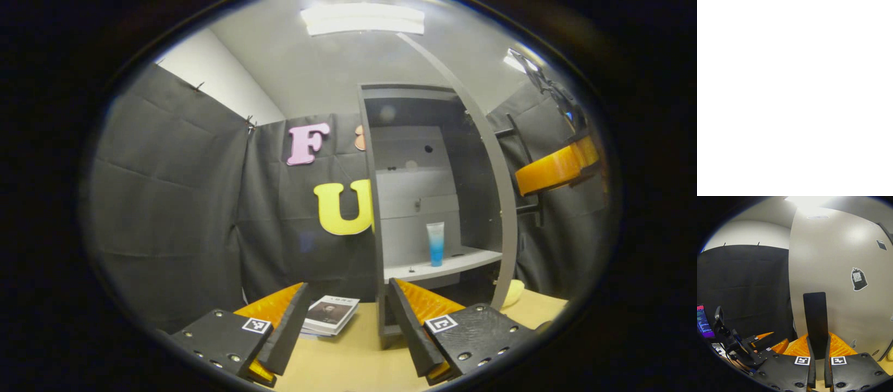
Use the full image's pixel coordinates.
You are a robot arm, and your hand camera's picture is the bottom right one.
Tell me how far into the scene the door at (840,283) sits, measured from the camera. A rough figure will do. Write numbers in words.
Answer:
fourteen centimetres
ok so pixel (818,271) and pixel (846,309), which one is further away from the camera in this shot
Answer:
pixel (818,271)
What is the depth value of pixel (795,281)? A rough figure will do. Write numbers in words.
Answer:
eighteen centimetres
